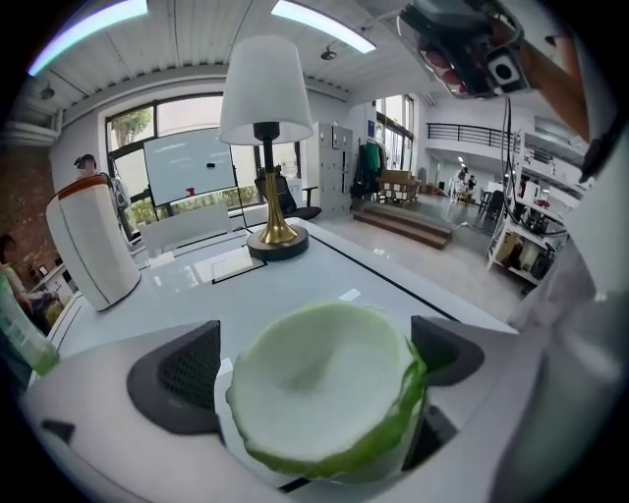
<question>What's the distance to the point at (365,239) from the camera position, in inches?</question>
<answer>~87.3 inches</answer>
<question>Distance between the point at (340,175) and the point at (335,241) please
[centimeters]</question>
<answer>~296.5 centimeters</answer>
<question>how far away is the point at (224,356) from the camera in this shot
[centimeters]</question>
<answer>~11.1 centimeters</answer>
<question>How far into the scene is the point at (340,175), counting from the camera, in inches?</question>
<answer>~111.4 inches</answer>
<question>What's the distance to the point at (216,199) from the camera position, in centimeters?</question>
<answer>~231.0 centimeters</answer>
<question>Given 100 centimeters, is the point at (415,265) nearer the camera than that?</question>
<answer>no</answer>
